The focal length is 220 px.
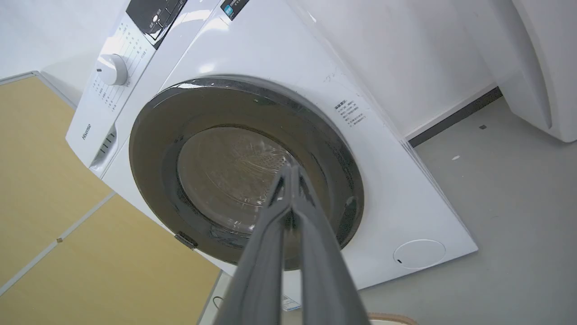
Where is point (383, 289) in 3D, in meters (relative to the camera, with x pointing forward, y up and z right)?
(0.605, -0.359, 0.268)

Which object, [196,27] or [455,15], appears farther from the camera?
[455,15]

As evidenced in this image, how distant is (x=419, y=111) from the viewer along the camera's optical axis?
0.826 m

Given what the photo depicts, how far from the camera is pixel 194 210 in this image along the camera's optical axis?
55.2cm

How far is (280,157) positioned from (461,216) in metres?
0.525

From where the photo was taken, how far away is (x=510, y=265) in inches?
17.26

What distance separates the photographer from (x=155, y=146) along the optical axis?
0.432m

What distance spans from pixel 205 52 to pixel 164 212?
39.1cm

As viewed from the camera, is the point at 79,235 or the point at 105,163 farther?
the point at 79,235

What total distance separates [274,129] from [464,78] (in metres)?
0.775

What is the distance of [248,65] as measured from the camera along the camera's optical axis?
34.5cm

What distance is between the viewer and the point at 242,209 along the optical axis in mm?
580

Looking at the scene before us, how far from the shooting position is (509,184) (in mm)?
547

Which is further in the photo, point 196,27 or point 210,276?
point 210,276

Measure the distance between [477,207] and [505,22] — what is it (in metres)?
0.436

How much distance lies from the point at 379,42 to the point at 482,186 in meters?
0.535

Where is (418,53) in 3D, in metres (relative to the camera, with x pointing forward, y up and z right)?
(0.724, 0.356, 0.438)

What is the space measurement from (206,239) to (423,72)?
2.850ft

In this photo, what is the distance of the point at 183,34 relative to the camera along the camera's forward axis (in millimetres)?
342

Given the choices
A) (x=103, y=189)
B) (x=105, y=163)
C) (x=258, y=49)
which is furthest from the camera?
(x=103, y=189)

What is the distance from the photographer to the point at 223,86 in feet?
1.103

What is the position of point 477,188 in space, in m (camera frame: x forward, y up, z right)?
(0.605, -0.079, 0.536)

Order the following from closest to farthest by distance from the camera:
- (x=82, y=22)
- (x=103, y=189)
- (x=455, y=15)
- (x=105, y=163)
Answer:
(x=105, y=163) < (x=455, y=15) < (x=82, y=22) < (x=103, y=189)
